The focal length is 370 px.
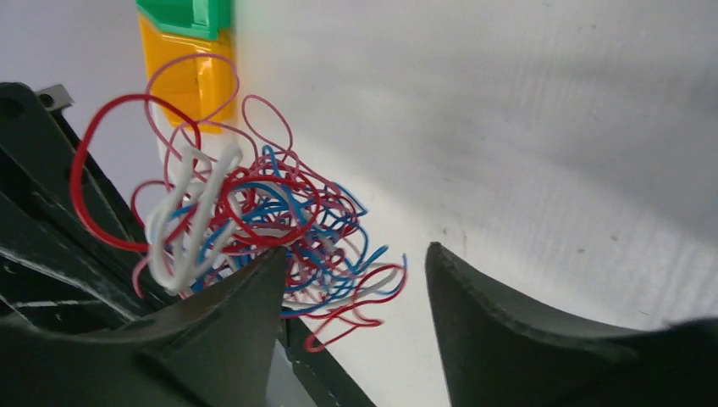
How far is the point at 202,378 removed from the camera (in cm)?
7.0

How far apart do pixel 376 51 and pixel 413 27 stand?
0.126 ft

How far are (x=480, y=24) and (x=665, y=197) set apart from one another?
12.1cm

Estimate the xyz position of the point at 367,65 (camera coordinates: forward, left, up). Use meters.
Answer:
(0.272, -0.008, 0.103)

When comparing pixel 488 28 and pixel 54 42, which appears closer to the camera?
pixel 488 28

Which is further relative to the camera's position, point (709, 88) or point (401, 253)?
point (401, 253)

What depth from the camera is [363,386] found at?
0.39m

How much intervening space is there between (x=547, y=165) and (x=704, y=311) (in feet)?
0.28

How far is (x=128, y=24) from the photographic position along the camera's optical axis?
2.111ft

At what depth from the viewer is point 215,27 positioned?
435 millimetres

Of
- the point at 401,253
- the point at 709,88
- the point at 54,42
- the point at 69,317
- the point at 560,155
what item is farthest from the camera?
the point at 54,42

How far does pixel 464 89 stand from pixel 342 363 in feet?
1.12

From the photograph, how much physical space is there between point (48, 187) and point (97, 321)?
2.41 inches

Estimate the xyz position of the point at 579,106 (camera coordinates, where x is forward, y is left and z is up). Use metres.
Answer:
(0.166, -0.103, 0.045)

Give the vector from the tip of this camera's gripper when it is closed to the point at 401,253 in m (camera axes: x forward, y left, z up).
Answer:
(0.144, -0.038, -0.022)

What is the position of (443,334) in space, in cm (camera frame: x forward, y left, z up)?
(12.4, -3.0, -4.5)

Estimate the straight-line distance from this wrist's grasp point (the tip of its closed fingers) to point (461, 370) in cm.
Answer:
6.3

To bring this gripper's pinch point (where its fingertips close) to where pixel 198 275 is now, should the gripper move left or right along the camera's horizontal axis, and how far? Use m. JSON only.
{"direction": "left", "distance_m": 0.059}

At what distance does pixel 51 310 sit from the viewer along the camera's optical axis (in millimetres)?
155

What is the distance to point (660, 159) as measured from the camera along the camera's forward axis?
14.7 centimetres

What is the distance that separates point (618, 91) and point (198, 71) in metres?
0.56

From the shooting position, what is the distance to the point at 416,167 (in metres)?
0.26

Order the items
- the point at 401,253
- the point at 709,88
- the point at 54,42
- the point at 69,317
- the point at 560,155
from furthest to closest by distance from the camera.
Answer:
the point at 54,42 → the point at 401,253 → the point at 560,155 → the point at 69,317 → the point at 709,88

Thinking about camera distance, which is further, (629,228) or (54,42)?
(54,42)

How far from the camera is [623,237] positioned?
0.16 m

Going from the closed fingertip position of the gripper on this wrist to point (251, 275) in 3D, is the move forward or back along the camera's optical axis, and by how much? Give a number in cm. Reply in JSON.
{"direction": "back", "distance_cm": 4.3}

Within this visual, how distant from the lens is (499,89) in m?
0.20
